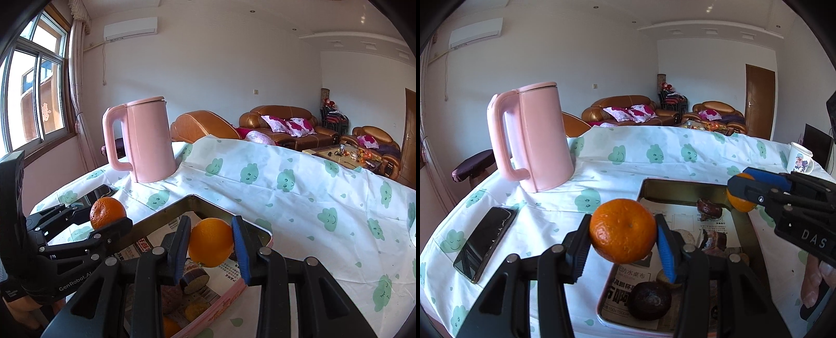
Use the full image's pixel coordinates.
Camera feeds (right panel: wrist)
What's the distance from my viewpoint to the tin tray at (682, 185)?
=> 0.228 m
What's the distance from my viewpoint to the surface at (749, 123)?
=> 3.045 m
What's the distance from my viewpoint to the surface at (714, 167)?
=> 0.349 m
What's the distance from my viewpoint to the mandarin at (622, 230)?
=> 0.092 m
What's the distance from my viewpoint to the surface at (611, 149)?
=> 0.410 m
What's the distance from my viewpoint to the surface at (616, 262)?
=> 0.090 m
